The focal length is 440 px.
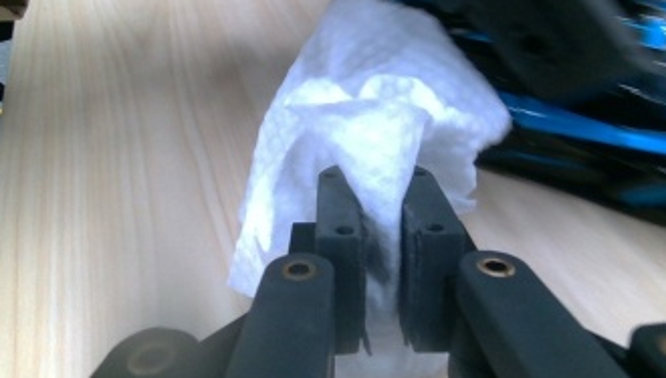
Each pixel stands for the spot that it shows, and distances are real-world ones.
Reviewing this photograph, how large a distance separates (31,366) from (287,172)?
10.2 centimetres

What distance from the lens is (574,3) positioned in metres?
0.087

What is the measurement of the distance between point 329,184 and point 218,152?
0.089m

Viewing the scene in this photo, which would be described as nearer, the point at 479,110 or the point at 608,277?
the point at 479,110

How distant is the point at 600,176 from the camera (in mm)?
116

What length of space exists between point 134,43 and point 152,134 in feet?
0.223

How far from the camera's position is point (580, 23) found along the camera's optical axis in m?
0.089

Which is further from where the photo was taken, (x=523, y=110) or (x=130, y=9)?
(x=130, y=9)

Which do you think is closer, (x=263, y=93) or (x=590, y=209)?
(x=590, y=209)

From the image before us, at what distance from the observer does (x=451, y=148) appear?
8.9 centimetres

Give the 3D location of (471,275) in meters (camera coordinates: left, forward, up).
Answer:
(-0.019, 0.061, -0.012)

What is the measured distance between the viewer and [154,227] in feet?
0.488

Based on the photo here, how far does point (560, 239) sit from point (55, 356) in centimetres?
14.8

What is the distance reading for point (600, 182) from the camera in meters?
0.117

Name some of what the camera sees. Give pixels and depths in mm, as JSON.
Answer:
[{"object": "white wipe", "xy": [362, 124], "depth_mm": 83}]

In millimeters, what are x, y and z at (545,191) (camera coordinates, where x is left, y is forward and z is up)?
(-63, 129, -1)

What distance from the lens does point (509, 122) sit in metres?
0.118

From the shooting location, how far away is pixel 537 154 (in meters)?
0.121
